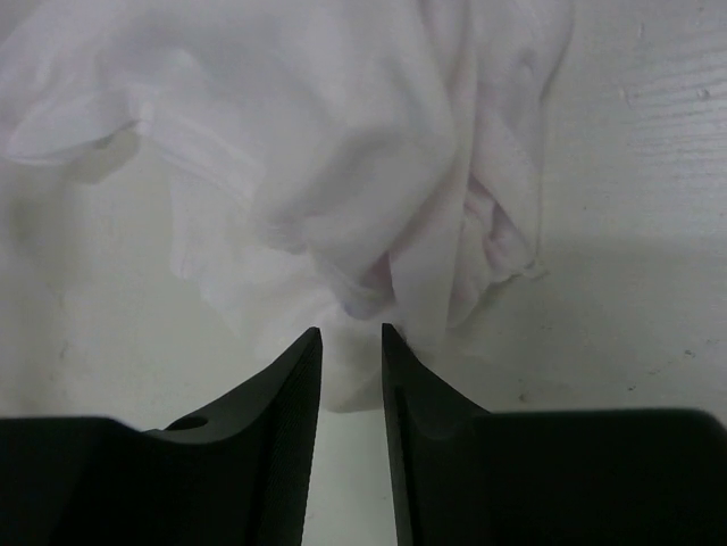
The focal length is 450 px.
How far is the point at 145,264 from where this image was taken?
10.59 inches

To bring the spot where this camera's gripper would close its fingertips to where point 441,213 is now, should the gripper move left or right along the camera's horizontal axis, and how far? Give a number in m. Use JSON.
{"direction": "right", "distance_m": 0.028}

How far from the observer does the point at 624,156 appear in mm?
115

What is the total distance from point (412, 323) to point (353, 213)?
41mm

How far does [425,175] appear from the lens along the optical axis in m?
0.135

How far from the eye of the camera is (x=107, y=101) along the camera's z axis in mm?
242

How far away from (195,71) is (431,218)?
13.9 centimetres

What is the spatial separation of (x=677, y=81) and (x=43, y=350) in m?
0.476

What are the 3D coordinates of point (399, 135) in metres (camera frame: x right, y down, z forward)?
(0.010, -0.043, 0.137)

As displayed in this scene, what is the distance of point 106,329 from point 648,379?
323 mm

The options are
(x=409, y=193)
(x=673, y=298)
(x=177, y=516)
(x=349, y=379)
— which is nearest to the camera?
(x=177, y=516)

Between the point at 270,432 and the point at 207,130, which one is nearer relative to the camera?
the point at 270,432

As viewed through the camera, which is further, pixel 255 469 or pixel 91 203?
pixel 91 203

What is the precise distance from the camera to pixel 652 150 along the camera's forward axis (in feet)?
0.364

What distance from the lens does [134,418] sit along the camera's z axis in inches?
11.79

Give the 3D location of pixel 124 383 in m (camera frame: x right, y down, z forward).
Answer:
(-0.165, 0.073, 0.304)

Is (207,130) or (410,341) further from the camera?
(207,130)

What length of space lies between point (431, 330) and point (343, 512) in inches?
3.92

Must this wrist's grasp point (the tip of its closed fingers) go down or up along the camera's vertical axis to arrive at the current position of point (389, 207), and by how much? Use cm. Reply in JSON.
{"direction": "up", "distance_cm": 4.1}

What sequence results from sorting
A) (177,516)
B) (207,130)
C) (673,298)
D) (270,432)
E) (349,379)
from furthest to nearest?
(207,130), (349,379), (673,298), (270,432), (177,516)

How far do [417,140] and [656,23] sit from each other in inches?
2.56

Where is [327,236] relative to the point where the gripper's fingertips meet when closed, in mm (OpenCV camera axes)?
(-8, -34, 7)

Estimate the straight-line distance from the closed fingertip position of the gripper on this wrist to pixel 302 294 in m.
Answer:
0.045

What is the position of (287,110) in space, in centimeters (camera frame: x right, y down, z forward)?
(-3.0, -6.4, 17.2)

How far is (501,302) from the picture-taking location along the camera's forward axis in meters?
0.139

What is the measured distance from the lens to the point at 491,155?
0.131 m

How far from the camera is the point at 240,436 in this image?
0.064 metres
